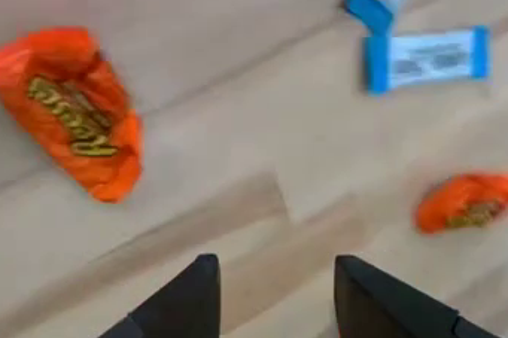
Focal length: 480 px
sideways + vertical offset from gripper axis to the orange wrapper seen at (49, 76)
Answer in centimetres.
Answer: left: 8.8, then up: 3.1
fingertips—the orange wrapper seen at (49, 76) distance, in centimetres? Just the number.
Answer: 14.4
